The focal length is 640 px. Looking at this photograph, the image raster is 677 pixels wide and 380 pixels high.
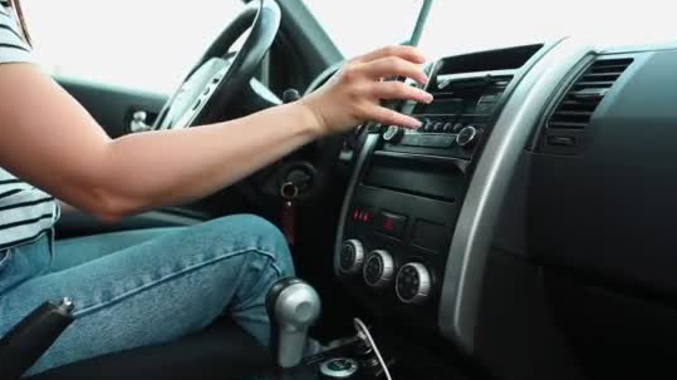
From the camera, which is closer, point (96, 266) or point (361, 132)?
point (96, 266)

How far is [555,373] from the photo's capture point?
0.88 m

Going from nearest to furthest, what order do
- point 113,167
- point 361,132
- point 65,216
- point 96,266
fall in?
point 113,167, point 96,266, point 361,132, point 65,216

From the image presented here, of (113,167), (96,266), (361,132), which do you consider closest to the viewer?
(113,167)

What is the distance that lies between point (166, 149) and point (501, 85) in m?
0.45

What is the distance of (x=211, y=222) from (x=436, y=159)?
0.31 m

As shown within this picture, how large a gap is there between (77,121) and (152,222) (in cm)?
101

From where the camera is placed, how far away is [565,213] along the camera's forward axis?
2.49 feet

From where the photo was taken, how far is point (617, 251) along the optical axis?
71 cm

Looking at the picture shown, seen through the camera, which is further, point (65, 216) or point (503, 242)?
point (65, 216)

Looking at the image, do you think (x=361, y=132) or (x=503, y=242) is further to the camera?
(x=361, y=132)

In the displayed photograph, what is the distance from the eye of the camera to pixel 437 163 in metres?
0.86

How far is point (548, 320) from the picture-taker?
85cm

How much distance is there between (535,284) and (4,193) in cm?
66

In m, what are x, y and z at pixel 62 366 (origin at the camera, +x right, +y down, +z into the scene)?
(-0.30, 0.20, 0.70)

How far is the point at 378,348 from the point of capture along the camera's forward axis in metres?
0.99

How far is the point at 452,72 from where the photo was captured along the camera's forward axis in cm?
99

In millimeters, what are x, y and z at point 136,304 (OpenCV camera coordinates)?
(-228, 129, 718)

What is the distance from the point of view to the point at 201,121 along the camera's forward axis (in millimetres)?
979

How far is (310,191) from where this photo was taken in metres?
1.12

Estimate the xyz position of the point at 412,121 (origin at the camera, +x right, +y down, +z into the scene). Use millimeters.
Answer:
(89, -83, 767)

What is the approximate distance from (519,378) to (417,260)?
212 millimetres

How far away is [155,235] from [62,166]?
67 cm
